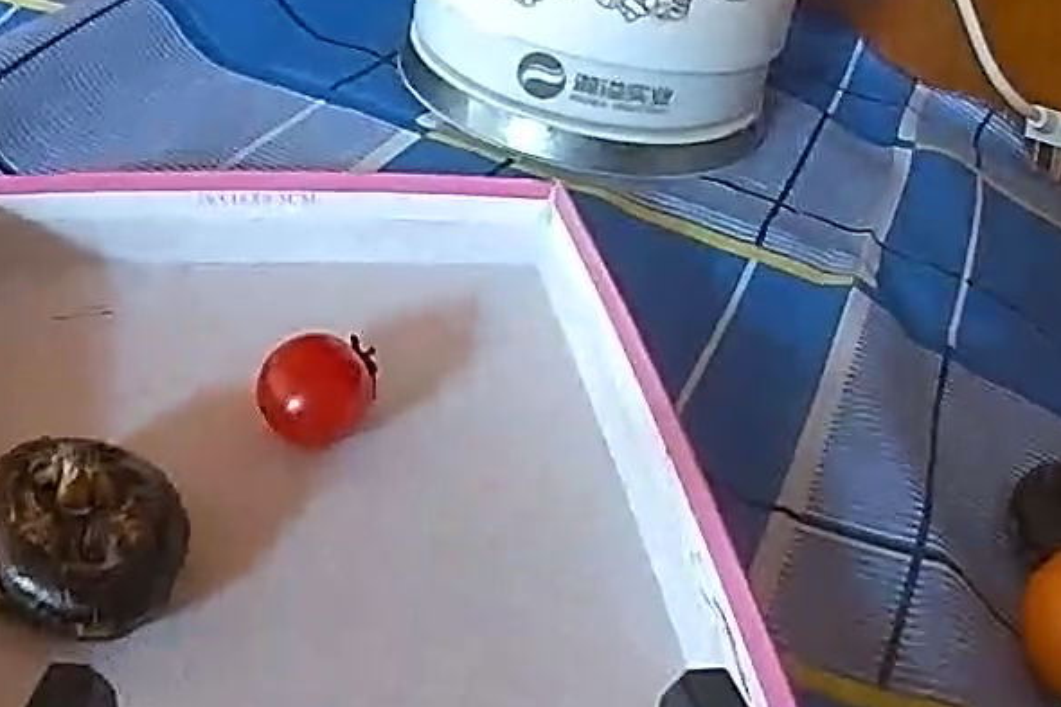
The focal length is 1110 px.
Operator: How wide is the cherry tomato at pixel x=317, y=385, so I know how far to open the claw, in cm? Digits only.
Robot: 2.9
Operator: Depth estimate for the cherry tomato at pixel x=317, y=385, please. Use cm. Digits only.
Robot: 26.4
